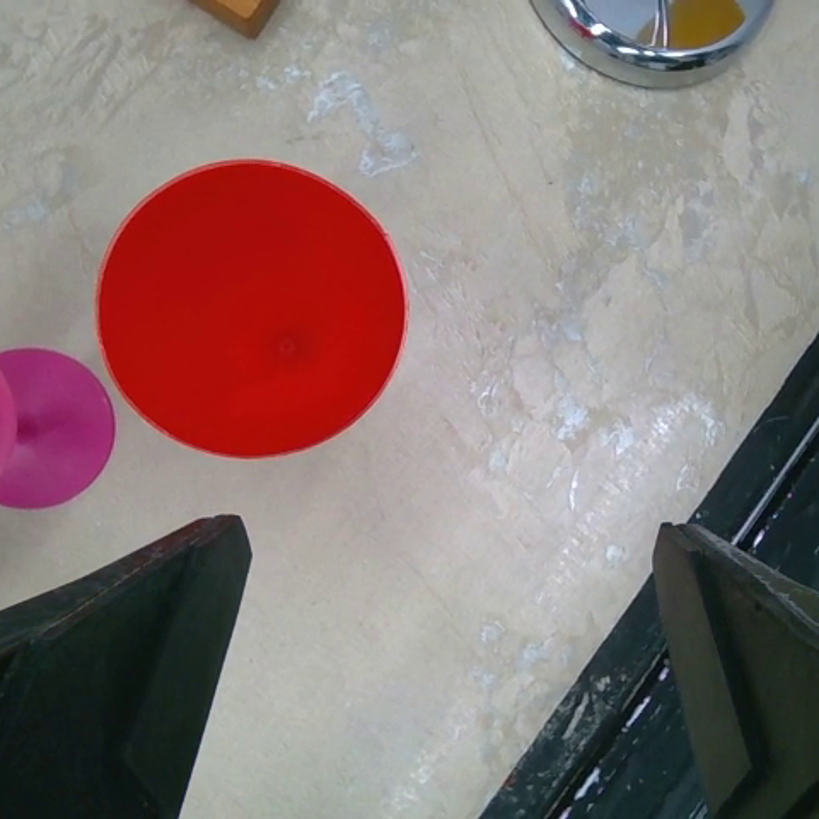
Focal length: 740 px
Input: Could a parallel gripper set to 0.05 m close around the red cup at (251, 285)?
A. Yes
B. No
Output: B.
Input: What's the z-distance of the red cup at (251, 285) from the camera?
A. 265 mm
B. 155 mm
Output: A.
